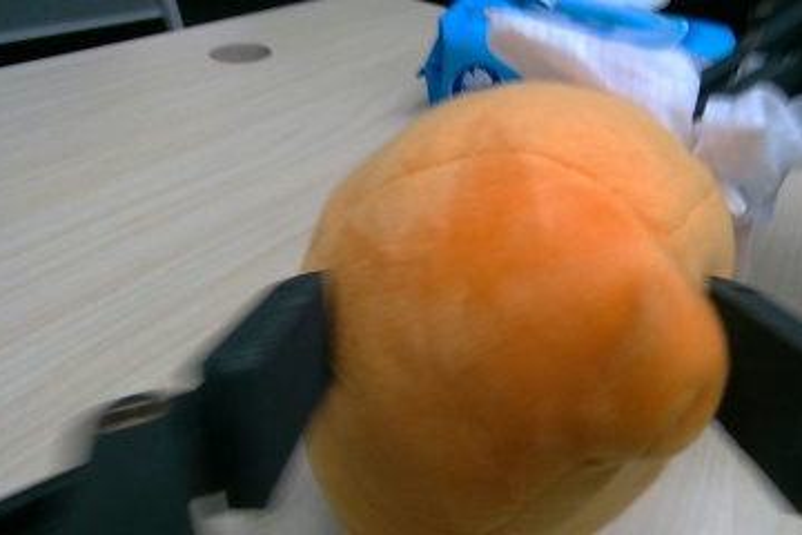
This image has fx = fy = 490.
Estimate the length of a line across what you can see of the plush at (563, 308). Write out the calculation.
Physical size ≈ 6.2 cm
Edge pixels: (335, 308), (711, 308)
Apparent size = 711 − 335 = 376 px
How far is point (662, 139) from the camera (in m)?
0.089
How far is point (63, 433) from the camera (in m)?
0.158
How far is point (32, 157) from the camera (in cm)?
27.4
